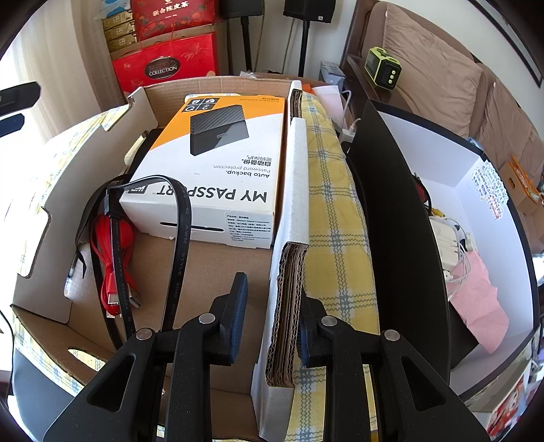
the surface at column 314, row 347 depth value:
64 mm
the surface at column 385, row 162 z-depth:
182 mm
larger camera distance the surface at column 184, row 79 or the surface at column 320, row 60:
the surface at column 320, row 60
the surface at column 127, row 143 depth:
172 mm
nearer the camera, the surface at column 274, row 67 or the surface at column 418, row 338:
the surface at column 418, row 338
